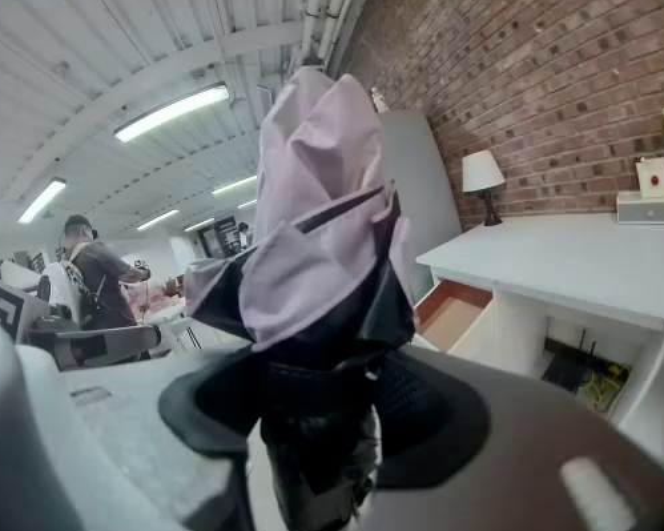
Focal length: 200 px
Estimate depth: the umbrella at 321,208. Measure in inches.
2.6 in
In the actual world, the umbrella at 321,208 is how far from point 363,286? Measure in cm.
3.1 cm
